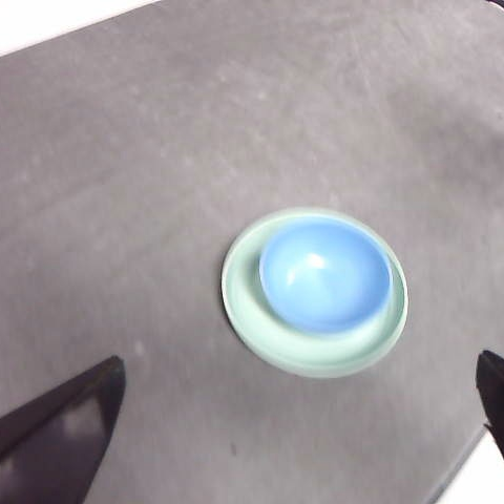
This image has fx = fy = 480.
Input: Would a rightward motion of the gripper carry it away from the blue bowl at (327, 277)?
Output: no
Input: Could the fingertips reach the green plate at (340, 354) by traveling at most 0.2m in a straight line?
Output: no
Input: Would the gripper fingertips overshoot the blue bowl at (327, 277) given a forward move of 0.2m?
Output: no
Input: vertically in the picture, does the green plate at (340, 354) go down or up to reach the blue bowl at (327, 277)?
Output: up
